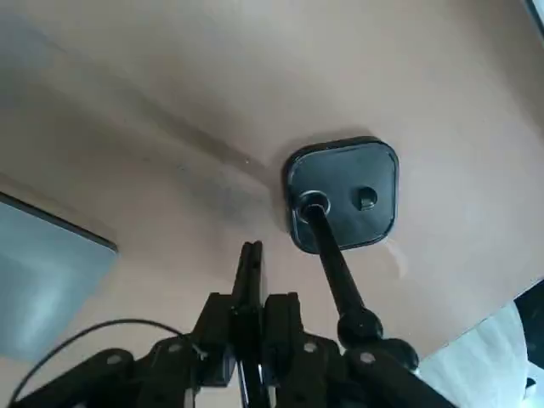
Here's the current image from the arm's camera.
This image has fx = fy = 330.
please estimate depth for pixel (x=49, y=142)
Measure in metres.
0.287

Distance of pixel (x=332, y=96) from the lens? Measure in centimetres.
31.1

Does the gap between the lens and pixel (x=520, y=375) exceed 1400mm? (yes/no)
No

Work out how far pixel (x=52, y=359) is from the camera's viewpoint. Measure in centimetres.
42.2

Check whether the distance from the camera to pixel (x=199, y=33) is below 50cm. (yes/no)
Yes

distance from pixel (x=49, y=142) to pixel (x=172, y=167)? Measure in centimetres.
10.5

